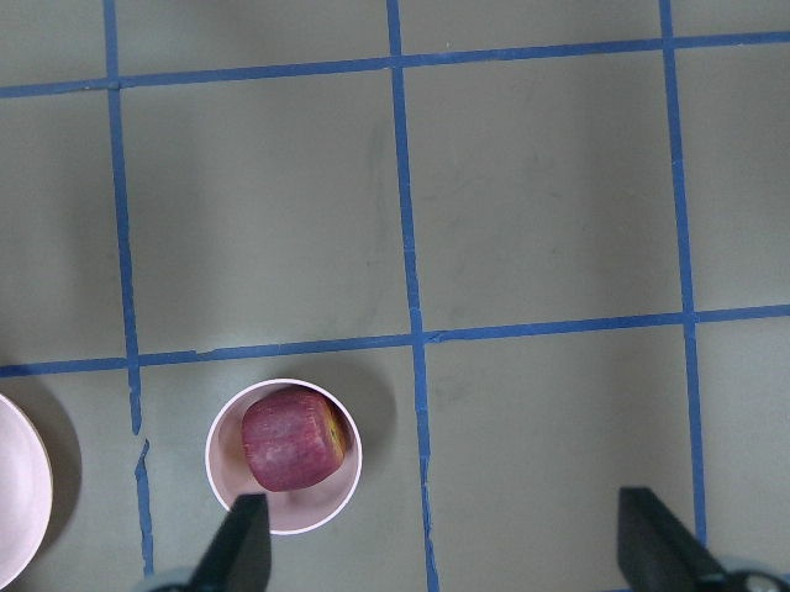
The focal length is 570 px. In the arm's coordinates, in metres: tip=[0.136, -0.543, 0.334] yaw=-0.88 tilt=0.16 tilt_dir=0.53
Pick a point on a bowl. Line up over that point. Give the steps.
Bowl: pixel (300, 511)
Spot straight below the gripper: (406, 385)
Offset right in the picture: about -0.088 m
Offset up in the picture: about -0.096 m
Picture right, in the arm's axes = (cos(yaw), sin(yaw)) = (cos(-0.88), sin(-0.88)) = (0.637, -0.771)
Picture up, in the arm's axes = (-sin(yaw), cos(yaw)) = (0.771, 0.637)
Move = offset right * picture right + offset up * picture up = -0.088 * (0.637, -0.771) + (-0.096) * (0.771, 0.637) = (-0.130, 0.007) m
Goal = tip + move = (0.136, -0.543) + (-0.130, 0.007) = (0.006, -0.536) m
Distance to move = sqrt((-0.130)^2 + 0.007^2) = 0.130 m
Lined up before the move (within 0.02 m)? 0.130 >= 0.02, so no
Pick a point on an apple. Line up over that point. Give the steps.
Apple: pixel (291, 431)
Spot straight below the gripper: (406, 385)
Offset right in the picture: about -0.088 m
Offset up in the picture: about -0.026 m
Picture right, in the arm's axes = (cos(yaw), sin(yaw)) = (cos(-0.88), sin(-0.88)) = (0.637, -0.771)
Picture up, in the arm's axes = (-sin(yaw), cos(yaw)) = (0.771, 0.637)
Move = offset right * picture right + offset up * picture up = -0.088 * (0.637, -0.771) + (-0.026) * (0.771, 0.637) = (-0.076, 0.051) m
Goal = tip + move = (0.136, -0.543) + (-0.076, 0.051) = (0.060, -0.492) m
Distance to move = sqrt((-0.076)^2 + 0.051^2) = 0.092 m
Lined up before the move (within 0.02 m)? 0.092 >= 0.02, so no
